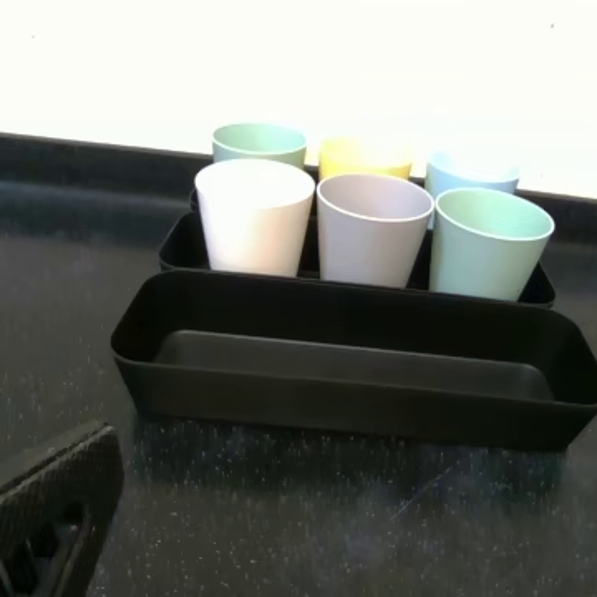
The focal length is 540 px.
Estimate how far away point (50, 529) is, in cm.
7.8
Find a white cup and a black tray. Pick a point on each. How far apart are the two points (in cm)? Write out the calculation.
White cup: pixel (254, 191), depth ≈ 36.7 cm
Black tray: pixel (247, 349), depth ≈ 33.7 cm
Difference across the image ≈ 10.5 cm
Depth difference = 36.7 − 33.7 = 3.0 cm
Total distance = √(difference across the image² + depth difference²) = √(10.5² + 3.0²) = 10.9 cm
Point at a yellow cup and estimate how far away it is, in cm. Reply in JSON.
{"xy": [350, 155], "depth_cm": 42.4}
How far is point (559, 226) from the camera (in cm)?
50.3
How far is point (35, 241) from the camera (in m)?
0.429
